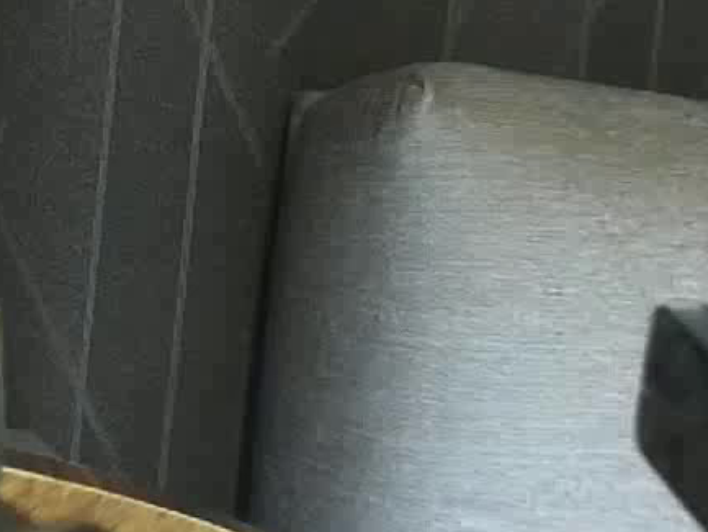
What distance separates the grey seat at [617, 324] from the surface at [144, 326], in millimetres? 514 millimetres.
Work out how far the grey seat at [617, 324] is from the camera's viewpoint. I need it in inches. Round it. 46 inches.
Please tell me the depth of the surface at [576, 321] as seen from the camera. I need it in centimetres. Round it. 114 centimetres.
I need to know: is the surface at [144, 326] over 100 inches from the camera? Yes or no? No.
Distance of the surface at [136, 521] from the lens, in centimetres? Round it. 29 centimetres.
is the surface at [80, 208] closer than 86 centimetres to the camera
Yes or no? No.
